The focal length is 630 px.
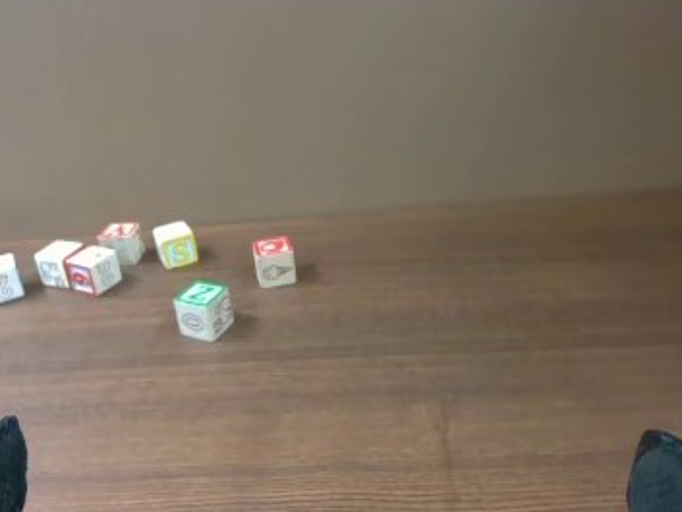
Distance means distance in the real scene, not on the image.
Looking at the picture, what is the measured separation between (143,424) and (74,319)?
6.03 inches

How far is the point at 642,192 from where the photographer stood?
24.60 inches

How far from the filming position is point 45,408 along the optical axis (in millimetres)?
397

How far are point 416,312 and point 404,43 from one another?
9.83 inches

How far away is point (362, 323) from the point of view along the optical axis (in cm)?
45.6

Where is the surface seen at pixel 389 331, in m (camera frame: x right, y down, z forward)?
(0.034, 0.053, 0.446)

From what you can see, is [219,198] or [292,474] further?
[219,198]

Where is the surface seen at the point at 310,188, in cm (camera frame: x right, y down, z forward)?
(-3.1, -6.8, 62.1)

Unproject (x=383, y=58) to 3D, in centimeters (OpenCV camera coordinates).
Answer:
(3.8, -17.9, 56.2)

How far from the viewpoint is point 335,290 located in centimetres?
50.0

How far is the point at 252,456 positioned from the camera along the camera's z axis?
0.348 m

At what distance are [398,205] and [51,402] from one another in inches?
14.42

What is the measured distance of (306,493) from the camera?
324 millimetres

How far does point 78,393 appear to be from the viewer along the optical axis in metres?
0.409

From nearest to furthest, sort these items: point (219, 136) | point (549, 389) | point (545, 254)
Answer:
point (549, 389) < point (545, 254) < point (219, 136)

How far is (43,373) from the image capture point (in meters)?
0.428

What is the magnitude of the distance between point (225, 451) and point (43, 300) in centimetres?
25.7

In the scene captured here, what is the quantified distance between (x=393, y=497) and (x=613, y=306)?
0.232 metres

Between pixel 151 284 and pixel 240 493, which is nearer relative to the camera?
pixel 240 493

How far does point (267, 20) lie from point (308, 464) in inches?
15.04

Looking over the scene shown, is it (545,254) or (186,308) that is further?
(545,254)

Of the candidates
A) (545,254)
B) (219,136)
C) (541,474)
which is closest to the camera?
(541,474)

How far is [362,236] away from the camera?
0.582 m
